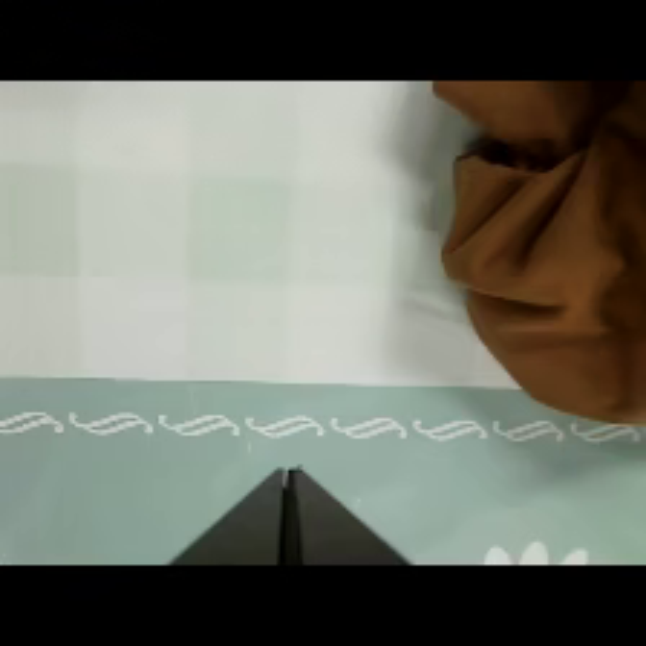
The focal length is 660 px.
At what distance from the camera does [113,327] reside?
0.271 meters

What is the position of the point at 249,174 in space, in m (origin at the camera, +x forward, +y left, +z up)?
(0.261, 0.012, 0.073)

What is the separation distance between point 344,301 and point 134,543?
14.3cm

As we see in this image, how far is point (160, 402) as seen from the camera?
28.4 centimetres

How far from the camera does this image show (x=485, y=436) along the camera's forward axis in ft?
1.001

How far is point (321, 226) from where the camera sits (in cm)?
27.1

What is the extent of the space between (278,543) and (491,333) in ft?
0.516

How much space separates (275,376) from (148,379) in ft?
0.177

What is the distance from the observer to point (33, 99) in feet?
0.798

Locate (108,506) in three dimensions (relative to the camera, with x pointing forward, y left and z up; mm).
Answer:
(290, 76, -65)

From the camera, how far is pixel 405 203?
273mm

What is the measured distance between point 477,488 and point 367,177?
15.1cm

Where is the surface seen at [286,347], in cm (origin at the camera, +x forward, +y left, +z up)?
(28.3, -0.3, 0.5)

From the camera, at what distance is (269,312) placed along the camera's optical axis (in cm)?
27.8

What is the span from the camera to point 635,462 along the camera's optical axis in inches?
12.59

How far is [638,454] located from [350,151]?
0.659 feet

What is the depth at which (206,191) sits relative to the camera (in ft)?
0.856

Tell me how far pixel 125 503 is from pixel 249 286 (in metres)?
0.110
